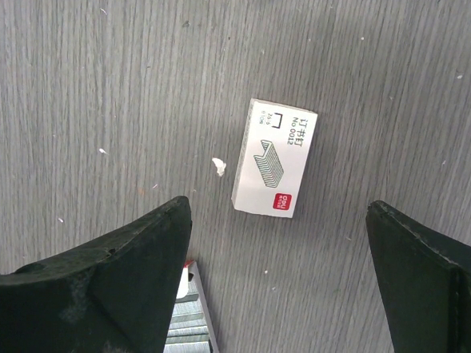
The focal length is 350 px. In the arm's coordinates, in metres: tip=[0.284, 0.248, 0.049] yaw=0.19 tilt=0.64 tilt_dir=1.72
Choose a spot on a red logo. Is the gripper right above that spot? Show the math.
Red logo: pixel (282, 199)
Where the gripper would land: (276, 192)
Offset right in the picture: about 0.003 m
Offset up in the picture: about -0.004 m
Picture right, in the arm's axes = (cos(yaw), sin(yaw)) = (cos(0.19), sin(0.19)) = (0.982, 0.189)
Picture up, in the arm's axes = (-sin(yaw), cos(yaw)) = (-0.189, 0.982)
Move = offset right * picture right + offset up * picture up = 0.003 * (0.982, 0.189) + (-0.004) * (-0.189, 0.982) = (0.004, -0.003) m
Target = tip + move = (0.284, 0.248) + (0.004, -0.003) = (0.288, 0.245) m
Distance to move = sqrt(0.004^2 + (-0.003)^2) = 0.005 m
Lined up (within 0.02 m)? 0.005 < 0.02, so yes
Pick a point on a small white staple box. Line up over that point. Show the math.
Small white staple box: pixel (280, 124)
Where the gripper would land: (276, 192)
Offset right in the picture: about 0.002 m
Offset up in the picture: about 0.033 m
Picture right, in the arm's axes = (cos(yaw), sin(yaw)) = (cos(0.19), sin(0.19)) = (0.982, 0.189)
Picture up, in the arm's axes = (-sin(yaw), cos(yaw)) = (-0.189, 0.982)
Move = offset right * picture right + offset up * picture up = 0.002 * (0.982, 0.189) + 0.033 * (-0.189, 0.982) = (-0.004, 0.033) m
Target = tip + move = (0.284, 0.248) + (-0.004, 0.033) = (0.280, 0.281) m
Distance to move = sqrt((-0.004)^2 + 0.033^2) = 0.033 m
Lined up already (within 0.02 m)? 0.033 >= 0.02, so no
